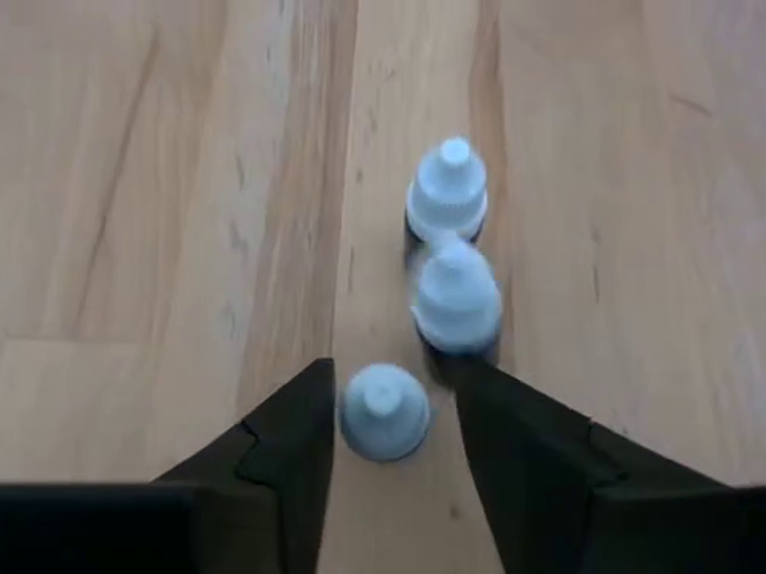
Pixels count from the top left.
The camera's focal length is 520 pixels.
(1) Tell me how the hand must move, in its own frame, to be at the tiny bottle @ <446, 198>. Report lengths in inches. Answer in JSON. Positive means right and down and forward.
Solution: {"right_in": 0.4, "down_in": -1.4, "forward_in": 0.4}
